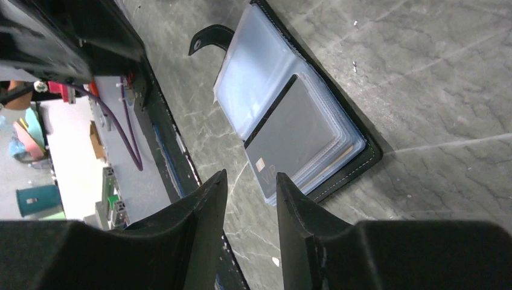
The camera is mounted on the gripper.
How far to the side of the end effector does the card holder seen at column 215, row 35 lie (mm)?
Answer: Left 36 mm.
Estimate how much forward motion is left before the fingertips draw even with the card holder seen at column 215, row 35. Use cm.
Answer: Approx. 14.6 cm.
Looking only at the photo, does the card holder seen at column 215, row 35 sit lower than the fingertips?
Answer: No.
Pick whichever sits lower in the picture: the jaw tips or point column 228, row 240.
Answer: Point column 228, row 240.
